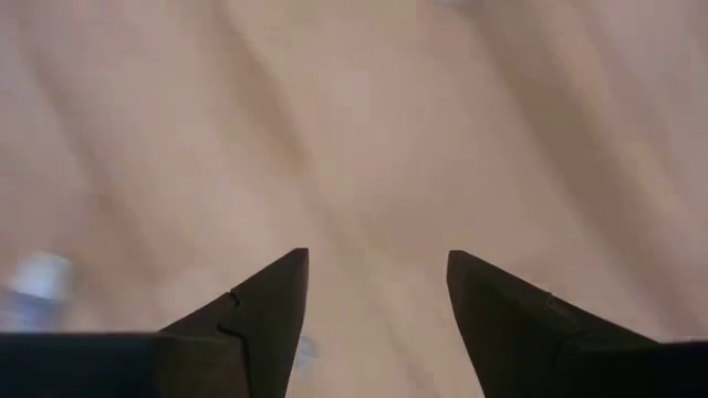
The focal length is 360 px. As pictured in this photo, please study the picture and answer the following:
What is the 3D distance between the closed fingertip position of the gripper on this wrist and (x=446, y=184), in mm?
98

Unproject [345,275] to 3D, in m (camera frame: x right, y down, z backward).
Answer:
(-0.003, 0.043, -0.208)

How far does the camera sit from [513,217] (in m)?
0.189

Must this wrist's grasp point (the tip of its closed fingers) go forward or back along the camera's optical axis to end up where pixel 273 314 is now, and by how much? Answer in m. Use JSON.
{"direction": "back", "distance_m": 0.035}

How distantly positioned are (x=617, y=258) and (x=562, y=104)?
0.083m

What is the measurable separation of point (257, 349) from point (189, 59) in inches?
8.02

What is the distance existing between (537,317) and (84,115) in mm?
276

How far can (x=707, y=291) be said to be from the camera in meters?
0.176

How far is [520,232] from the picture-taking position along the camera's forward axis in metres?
0.189

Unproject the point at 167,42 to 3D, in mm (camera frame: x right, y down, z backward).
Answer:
(-112, -96, -217)

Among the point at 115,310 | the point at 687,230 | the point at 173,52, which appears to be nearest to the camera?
the point at 687,230

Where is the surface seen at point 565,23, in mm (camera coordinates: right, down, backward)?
(107, -88, -178)

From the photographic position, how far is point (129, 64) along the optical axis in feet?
0.731

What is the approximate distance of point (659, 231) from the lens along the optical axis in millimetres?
178

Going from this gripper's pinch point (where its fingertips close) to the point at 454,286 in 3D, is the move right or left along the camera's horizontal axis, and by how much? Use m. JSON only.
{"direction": "right", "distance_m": 0.018}

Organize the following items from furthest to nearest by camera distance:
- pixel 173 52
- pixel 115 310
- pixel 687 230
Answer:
1. pixel 115 310
2. pixel 173 52
3. pixel 687 230

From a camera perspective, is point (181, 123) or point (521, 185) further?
point (181, 123)

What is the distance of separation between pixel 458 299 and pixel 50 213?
0.901 feet

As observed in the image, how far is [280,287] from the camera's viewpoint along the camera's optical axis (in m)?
0.079

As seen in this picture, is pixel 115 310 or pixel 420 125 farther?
pixel 115 310

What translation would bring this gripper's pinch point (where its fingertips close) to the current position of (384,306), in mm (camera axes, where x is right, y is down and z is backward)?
(8, 42, -96)

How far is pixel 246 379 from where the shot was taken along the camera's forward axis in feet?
0.200

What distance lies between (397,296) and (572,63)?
151 millimetres

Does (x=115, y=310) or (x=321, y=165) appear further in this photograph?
(x=115, y=310)

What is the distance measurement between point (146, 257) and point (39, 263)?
8.5cm

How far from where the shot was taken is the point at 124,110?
0.741 feet

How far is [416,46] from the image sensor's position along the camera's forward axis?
19.2 cm
